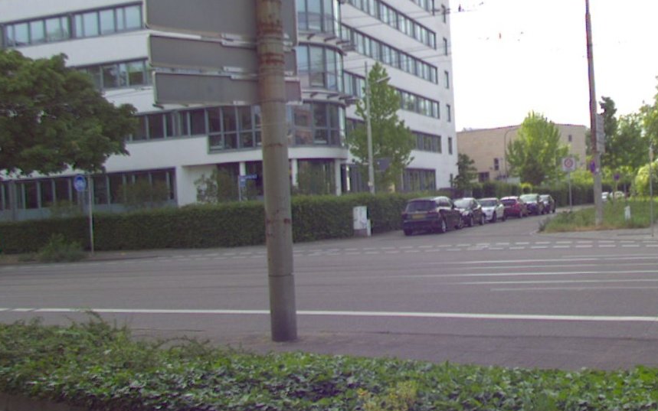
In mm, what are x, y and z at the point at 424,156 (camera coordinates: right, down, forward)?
(8379, -4140, 65639)

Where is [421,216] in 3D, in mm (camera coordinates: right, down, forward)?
(4107, 504, 33214)

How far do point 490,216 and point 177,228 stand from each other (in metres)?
18.0

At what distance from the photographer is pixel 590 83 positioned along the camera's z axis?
29.3m

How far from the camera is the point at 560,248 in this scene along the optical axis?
23.2 metres

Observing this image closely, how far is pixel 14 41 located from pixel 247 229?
24.9 meters

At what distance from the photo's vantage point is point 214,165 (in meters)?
43.1

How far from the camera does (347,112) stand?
51.6m

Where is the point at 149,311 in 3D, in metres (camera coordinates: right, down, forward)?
(-3.23, 1.89, 14.68)

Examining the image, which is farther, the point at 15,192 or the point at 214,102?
the point at 15,192

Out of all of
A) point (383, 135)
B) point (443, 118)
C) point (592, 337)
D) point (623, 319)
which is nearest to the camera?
point (592, 337)

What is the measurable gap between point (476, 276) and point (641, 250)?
6910 millimetres

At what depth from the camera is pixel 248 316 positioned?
12.9m

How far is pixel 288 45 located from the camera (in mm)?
9898

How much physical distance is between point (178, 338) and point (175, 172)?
34248 mm

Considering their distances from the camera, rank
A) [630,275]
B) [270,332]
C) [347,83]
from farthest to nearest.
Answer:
[347,83] > [630,275] > [270,332]

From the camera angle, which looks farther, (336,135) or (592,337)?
(336,135)

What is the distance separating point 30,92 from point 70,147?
2.59m

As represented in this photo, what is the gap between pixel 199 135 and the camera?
44254 mm

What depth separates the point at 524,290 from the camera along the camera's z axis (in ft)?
43.9

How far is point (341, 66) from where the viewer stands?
45207mm

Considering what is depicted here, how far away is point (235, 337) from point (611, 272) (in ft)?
28.0
